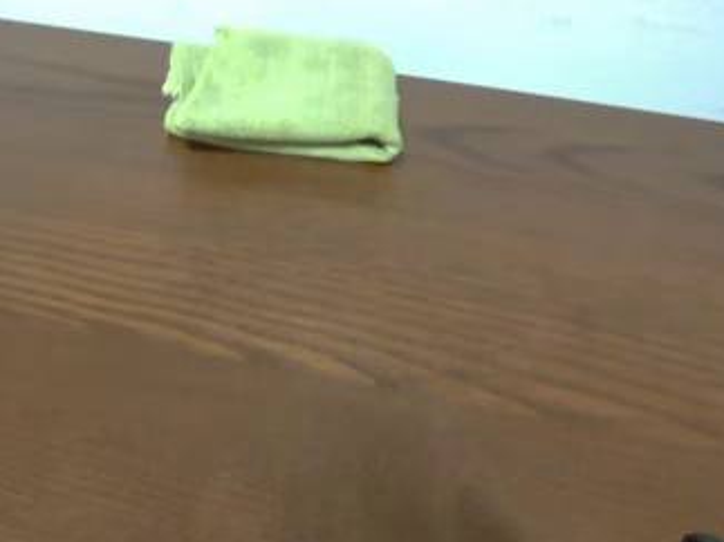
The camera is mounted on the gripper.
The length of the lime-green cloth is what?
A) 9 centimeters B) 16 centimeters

B

